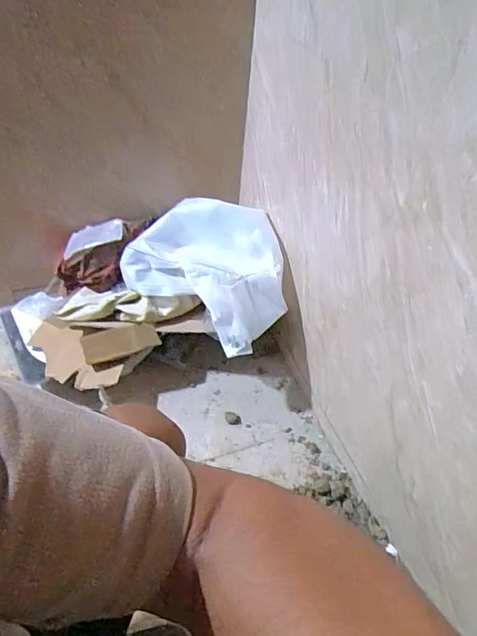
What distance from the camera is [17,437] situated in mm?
190

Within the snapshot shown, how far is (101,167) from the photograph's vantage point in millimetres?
1010

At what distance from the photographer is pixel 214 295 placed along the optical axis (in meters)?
0.862

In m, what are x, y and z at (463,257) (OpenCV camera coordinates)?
(0.251, -0.068, 0.501)

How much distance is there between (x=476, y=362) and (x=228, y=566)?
0.426 m

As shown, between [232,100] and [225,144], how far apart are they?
0.127 meters

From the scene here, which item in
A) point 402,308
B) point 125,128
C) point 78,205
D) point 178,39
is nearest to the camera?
point 402,308

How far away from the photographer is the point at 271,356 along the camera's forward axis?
100.5 centimetres

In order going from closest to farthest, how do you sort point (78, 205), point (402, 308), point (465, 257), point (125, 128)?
1. point (465, 257)
2. point (402, 308)
3. point (125, 128)
4. point (78, 205)

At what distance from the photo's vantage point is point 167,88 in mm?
841

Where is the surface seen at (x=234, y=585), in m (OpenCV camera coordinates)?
(-0.001, 0.110, 0.185)

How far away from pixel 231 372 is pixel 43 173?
61.5cm

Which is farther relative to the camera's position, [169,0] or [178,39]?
[178,39]

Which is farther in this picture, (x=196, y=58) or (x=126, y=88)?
(x=126, y=88)

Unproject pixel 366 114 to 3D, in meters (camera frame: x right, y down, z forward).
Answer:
(0.201, -0.322, 0.708)

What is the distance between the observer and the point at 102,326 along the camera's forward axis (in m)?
0.982

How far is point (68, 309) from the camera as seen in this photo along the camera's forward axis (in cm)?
101.0

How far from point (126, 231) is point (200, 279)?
26.5 cm

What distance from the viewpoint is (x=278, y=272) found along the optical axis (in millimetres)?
901

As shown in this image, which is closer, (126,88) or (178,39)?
(178,39)

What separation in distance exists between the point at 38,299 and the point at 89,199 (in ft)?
0.864

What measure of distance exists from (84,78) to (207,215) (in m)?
0.344

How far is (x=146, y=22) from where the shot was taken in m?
0.709
